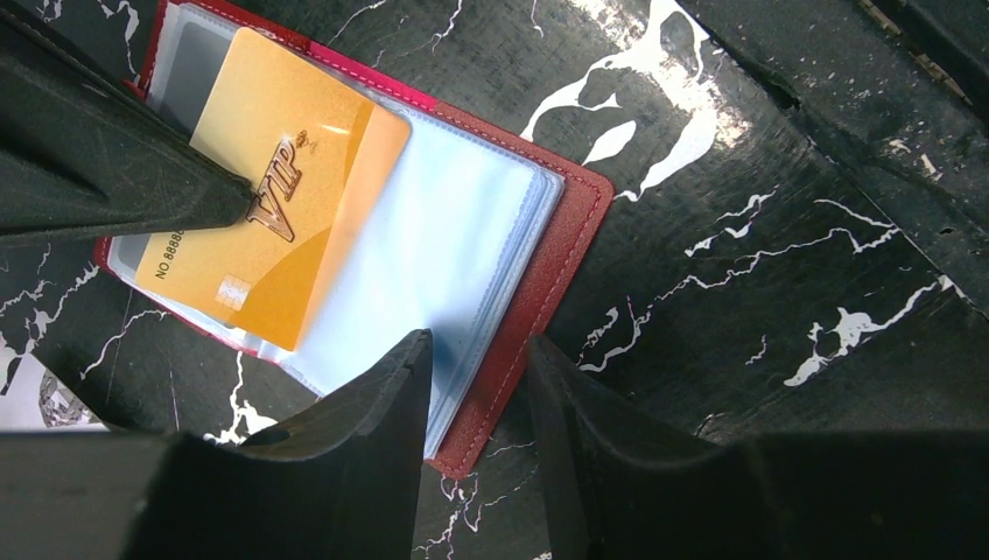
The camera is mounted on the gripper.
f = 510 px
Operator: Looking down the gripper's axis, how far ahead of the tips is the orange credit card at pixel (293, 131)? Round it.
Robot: Around 5 cm
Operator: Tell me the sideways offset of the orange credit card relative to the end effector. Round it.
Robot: 5 cm left
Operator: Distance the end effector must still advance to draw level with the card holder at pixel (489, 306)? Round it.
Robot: Around 1 cm
